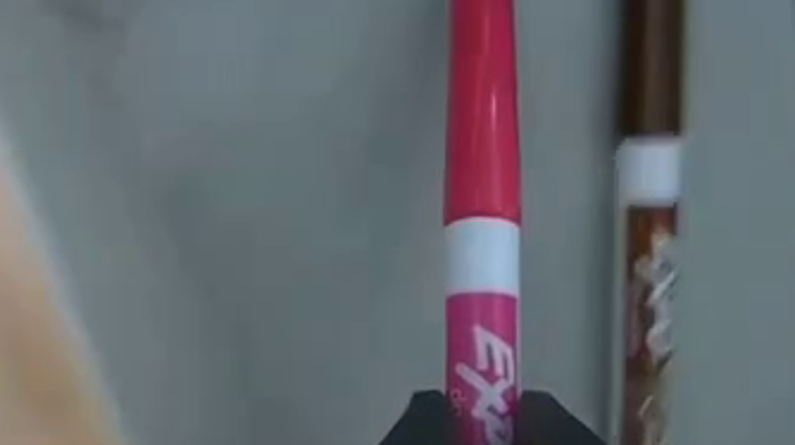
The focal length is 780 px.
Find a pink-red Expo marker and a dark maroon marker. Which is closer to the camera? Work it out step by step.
Pink-red Expo marker: pixel (479, 317), depth ~ 10.2 cm
Dark maroon marker: pixel (646, 222), depth ~ 14.1 cm
Comparison: 10.2 < 14.1
Closer: pink-red Expo marker
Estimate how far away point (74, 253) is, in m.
0.134
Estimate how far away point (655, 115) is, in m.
0.138
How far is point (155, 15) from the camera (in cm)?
13.0
